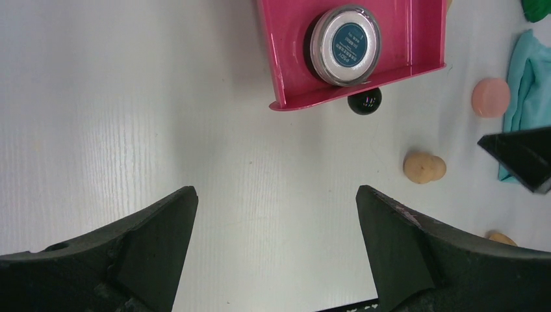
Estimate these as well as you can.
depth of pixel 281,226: 0.310 metres.
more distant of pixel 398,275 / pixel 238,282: Pixel 238,282.
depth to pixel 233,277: 0.297 metres.
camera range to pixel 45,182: 0.231 metres.
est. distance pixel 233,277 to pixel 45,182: 0.192 metres.
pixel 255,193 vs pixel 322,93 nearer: Pixel 322,93.
